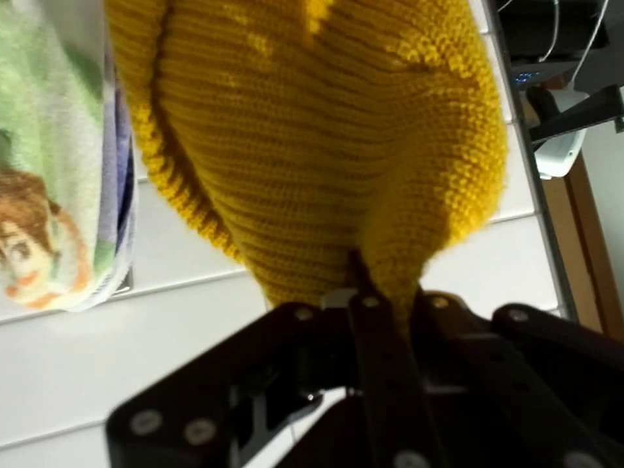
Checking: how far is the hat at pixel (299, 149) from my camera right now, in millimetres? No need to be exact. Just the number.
150
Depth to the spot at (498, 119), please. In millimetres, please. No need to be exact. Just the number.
141
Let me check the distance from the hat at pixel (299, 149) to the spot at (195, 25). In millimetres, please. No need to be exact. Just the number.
52
